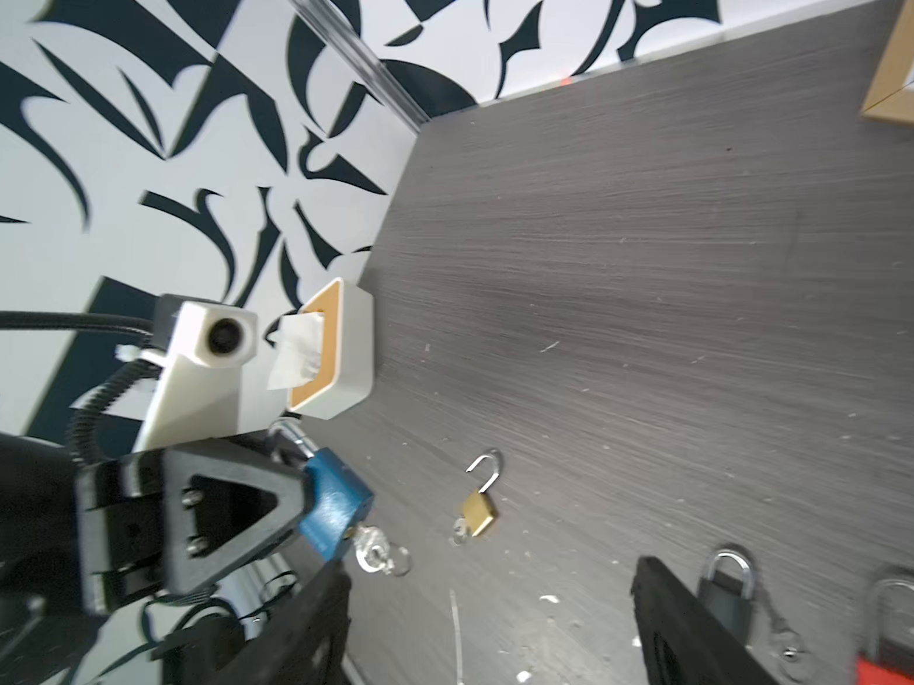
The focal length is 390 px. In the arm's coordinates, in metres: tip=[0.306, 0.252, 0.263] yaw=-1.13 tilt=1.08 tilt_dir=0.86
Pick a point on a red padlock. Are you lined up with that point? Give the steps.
Red padlock: pixel (882, 677)
Going straight down, the gripper lands at: (704, 571)
Error right in the image ≈ 0.076 m
Error up in the image ≈ -0.045 m
Image right, in the arm's axes = (cos(yaw), sin(yaw)) = (cos(-1.13), sin(-1.13)) = (0.427, -0.904)
Image up, in the arm's axes = (-sin(yaw), cos(yaw)) = (0.904, 0.427)
Move = error right * image right + error up * image up = 0.076 * (0.427, -0.904) + (-0.045) * (0.904, 0.427) = (-0.008, -0.088) m
New position = tip + move = (0.306, 0.252) + (-0.008, -0.088) = (0.298, 0.164) m
Length of the move = sqrt((-0.008)^2 + (-0.088)^2) = 0.088 m
Lined up (within 0.02 m)? 0.088 >= 0.02, so no
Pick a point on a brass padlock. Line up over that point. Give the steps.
Brass padlock: pixel (478, 509)
Going straight down, the gripper lands at: (704, 571)
Error right in the image ≈ -0.192 m
Error up in the image ≈ 0.052 m
Image right, in the arm's axes = (cos(yaw), sin(yaw)) = (cos(-1.13), sin(-1.13)) = (0.427, -0.904)
Image up, in the arm's axes = (-sin(yaw), cos(yaw)) = (0.904, 0.427)
Move = error right * image right + error up * image up = -0.192 * (0.427, -0.904) + 0.052 * (0.904, 0.427) = (-0.035, 0.196) m
New position = tip + move = (0.306, 0.252) + (-0.035, 0.196) = (0.271, 0.448) m
Length of the move = sqrt((-0.035)^2 + 0.196^2) = 0.199 m
Lined up before the move (within 0.02 m)? 0.199 >= 0.02, so no
